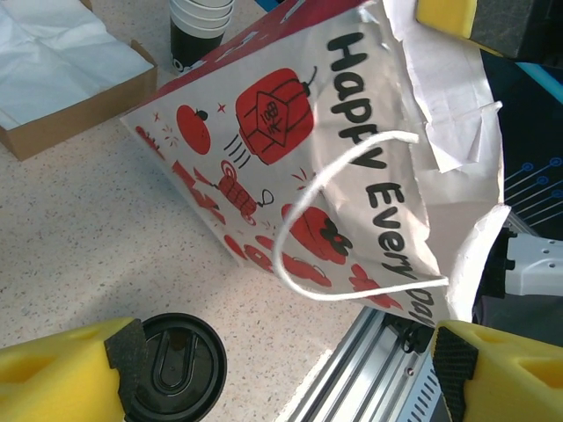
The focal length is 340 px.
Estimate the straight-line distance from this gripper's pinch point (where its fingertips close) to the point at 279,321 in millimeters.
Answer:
354

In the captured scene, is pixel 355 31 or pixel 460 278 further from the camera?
pixel 460 278

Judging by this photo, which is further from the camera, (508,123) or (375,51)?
(508,123)

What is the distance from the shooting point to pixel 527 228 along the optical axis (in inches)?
27.25

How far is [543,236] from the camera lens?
0.69 metres

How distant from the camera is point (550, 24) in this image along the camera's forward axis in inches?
8.00

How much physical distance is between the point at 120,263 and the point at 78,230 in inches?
2.43

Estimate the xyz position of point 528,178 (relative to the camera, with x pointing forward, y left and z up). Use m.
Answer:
(0.644, -0.469, 0.062)

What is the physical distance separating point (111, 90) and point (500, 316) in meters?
0.68

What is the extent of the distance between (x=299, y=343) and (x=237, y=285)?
0.347ft

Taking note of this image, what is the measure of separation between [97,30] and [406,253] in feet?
1.74

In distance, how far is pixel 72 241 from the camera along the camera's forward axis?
0.39 meters

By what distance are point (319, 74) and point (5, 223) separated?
39.2 centimetres

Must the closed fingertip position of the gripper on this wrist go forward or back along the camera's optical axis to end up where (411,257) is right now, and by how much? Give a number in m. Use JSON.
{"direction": "forward", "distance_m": 0.089}

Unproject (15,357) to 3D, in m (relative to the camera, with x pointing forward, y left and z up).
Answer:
(0.069, 0.054, -0.030)

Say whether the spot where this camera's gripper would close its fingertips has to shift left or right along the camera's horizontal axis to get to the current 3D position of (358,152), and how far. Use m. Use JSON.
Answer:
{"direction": "right", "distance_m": 0.036}

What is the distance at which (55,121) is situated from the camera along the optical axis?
0.40 m

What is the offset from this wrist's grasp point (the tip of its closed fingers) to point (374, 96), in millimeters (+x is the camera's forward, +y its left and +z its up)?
(64, -41, 87)

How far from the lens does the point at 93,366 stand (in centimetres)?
7.1

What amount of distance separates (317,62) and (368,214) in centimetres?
8.1

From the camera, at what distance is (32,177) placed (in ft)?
1.33

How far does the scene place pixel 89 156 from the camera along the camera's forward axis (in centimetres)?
44.2

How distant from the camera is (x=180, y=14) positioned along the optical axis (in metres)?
0.46

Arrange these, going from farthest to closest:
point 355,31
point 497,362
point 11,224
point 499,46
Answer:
point 11,224 > point 499,46 > point 355,31 > point 497,362

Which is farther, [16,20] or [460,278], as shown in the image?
[16,20]

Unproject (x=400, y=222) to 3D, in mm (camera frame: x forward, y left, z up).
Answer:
(177, -62, -6)

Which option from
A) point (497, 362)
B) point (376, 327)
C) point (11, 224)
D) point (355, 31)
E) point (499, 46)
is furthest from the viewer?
point (376, 327)
